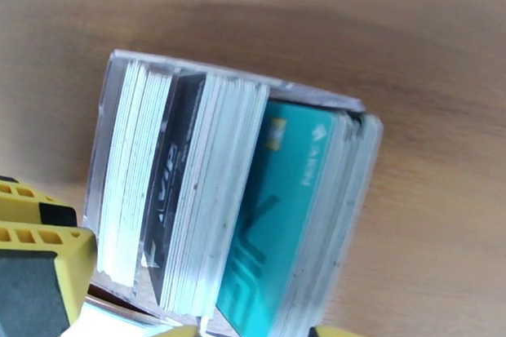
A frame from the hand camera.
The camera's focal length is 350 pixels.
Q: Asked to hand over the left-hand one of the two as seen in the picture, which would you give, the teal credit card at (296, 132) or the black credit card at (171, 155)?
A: the black credit card
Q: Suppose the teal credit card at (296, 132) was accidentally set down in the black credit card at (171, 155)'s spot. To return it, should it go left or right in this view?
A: right
